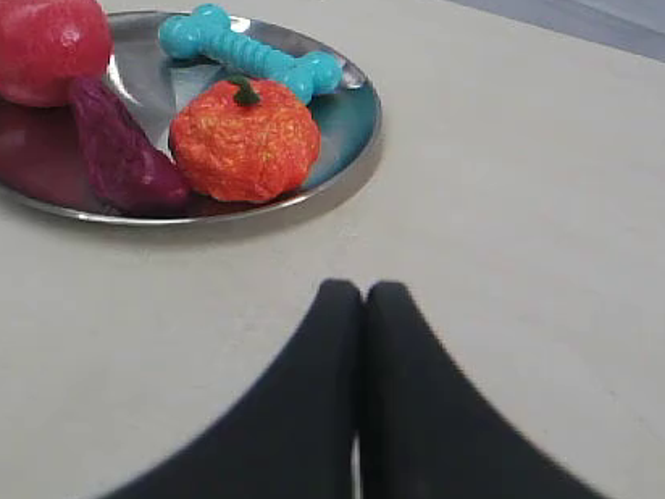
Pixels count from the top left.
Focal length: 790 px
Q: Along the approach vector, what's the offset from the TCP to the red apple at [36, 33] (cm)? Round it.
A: 36 cm more.
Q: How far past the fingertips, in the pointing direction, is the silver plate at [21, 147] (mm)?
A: About 329 mm, forward only.
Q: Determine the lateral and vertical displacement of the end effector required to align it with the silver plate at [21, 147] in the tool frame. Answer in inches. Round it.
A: Go 7 in left and 4 in down.
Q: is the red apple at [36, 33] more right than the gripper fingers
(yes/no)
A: no
